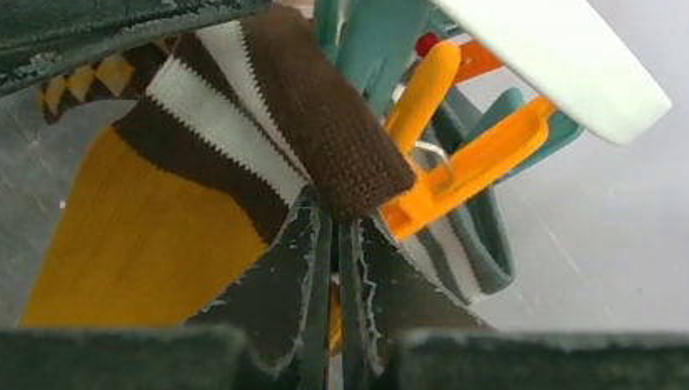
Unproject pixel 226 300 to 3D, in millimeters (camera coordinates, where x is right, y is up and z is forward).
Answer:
(-14, -13, 89)

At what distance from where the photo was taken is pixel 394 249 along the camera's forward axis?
0.352 feet

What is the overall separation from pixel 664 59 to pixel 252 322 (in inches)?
19.77

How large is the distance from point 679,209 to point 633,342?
1.868 feet

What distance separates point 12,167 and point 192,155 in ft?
1.479

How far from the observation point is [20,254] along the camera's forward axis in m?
0.544

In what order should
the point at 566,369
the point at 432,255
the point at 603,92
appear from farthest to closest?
the point at 432,255 > the point at 603,92 > the point at 566,369

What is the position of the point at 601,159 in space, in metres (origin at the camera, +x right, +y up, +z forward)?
(0.200, 0.029, 0.560)

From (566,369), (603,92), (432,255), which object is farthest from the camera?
(432,255)

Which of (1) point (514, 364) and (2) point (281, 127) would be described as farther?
(2) point (281, 127)

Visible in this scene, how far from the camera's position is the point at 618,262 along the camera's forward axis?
1.939 feet

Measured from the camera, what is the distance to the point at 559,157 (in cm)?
57.4

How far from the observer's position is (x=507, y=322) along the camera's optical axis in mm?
663

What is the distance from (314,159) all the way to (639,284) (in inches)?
20.75

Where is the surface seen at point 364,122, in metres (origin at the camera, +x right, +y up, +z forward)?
(0.004, 0.013, 0.130)

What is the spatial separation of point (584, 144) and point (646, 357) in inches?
21.92

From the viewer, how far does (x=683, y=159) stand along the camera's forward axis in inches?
21.01

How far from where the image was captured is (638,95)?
5.54 inches

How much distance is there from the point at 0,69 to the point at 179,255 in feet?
0.318

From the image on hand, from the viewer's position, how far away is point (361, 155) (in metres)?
0.127

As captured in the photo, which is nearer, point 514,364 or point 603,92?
point 514,364

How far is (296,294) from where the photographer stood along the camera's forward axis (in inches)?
3.55

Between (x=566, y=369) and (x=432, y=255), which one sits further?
(x=432, y=255)
